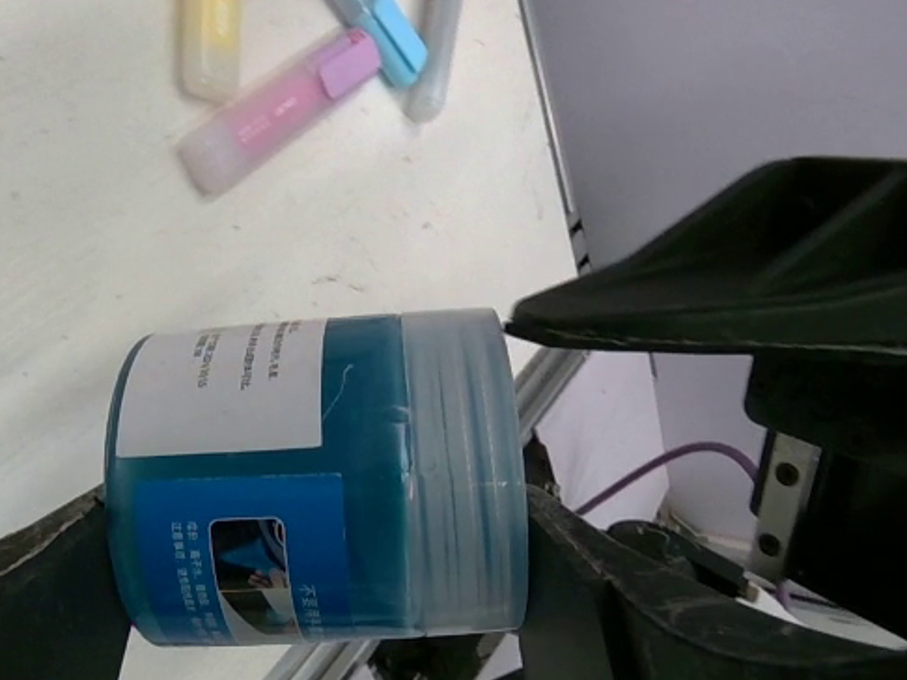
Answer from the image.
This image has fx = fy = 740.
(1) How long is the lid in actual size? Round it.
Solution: Around 6 centimeters long.
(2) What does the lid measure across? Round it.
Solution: Roughly 2 centimeters.
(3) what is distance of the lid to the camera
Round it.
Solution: Around 12 centimeters.
